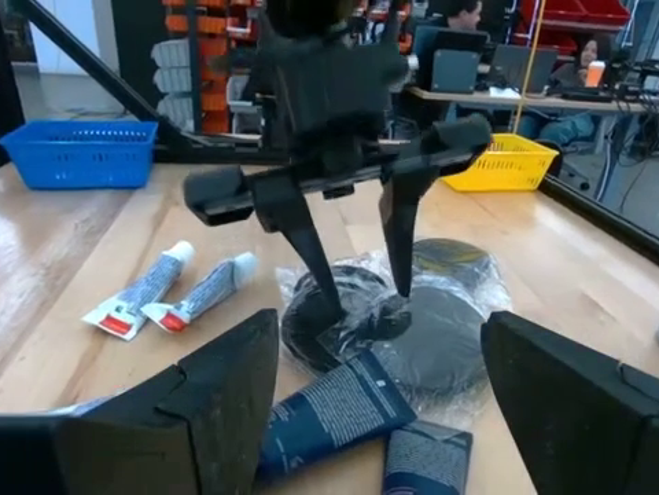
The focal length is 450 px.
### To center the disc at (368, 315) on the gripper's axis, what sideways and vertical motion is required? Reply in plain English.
Aligning the claw with the disc at (368, 315) in gripper coordinates takes 9 millimetres to the right and 86 millimetres down.

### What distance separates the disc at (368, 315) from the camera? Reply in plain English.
The distance from the camera to the disc at (368, 315) is 292 millimetres.

